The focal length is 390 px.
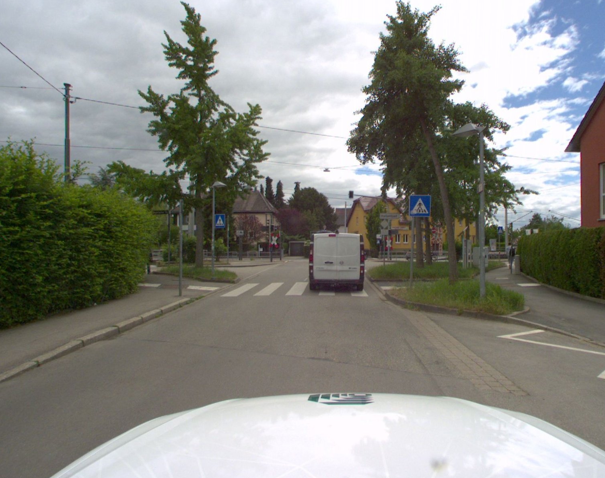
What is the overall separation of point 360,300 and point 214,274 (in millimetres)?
8181

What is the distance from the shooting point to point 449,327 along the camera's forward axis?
6.90 metres

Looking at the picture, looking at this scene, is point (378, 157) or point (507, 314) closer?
point (507, 314)

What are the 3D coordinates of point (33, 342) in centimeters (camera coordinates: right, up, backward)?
(-412, -158, -640)

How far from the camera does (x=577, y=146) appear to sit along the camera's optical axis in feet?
52.7

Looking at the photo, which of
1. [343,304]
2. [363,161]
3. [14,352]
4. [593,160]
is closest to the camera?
[14,352]

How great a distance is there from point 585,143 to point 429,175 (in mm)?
7348

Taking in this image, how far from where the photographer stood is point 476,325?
23.4 feet

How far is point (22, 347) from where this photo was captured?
6112 millimetres

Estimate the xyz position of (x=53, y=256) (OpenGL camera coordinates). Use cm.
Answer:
(-488, -35, -817)

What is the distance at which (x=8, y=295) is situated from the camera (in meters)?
7.40

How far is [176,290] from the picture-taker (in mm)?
13176

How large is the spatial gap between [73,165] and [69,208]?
217 centimetres

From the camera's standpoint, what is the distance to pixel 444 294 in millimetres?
9229

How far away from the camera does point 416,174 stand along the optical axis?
18.4 metres

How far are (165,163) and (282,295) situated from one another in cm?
1205

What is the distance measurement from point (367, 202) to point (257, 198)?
1964cm

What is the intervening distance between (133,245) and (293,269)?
12731mm

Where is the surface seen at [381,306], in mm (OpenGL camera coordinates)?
(2009, -1665, -9552)

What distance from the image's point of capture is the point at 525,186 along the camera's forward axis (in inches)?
1009

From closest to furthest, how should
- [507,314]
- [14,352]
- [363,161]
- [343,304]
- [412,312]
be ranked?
[14,352], [507,314], [412,312], [343,304], [363,161]

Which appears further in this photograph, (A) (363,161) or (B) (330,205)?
(B) (330,205)

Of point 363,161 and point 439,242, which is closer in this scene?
point 363,161
